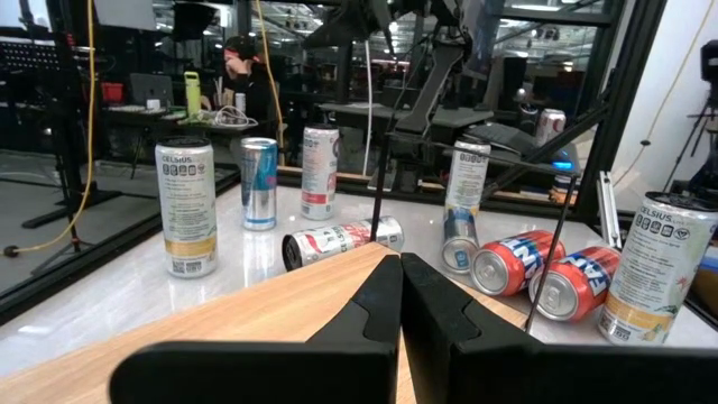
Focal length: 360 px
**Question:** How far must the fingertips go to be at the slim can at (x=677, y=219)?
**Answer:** 338 mm

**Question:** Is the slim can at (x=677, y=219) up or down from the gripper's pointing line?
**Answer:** down

